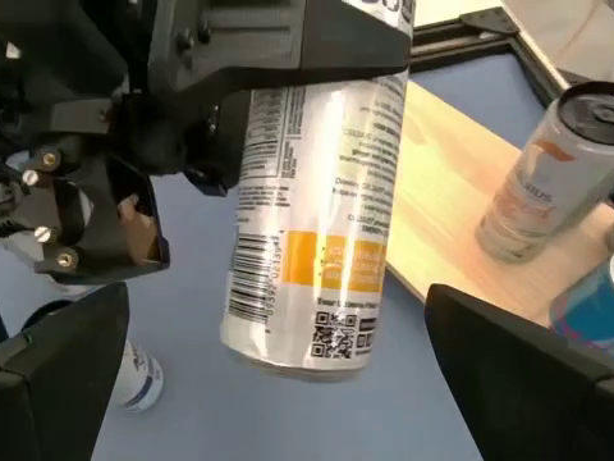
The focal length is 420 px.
(1) How far apart are the jaw tips and the can seen at (x=585, y=151)? Round it.
Solution: Close to 25 cm.
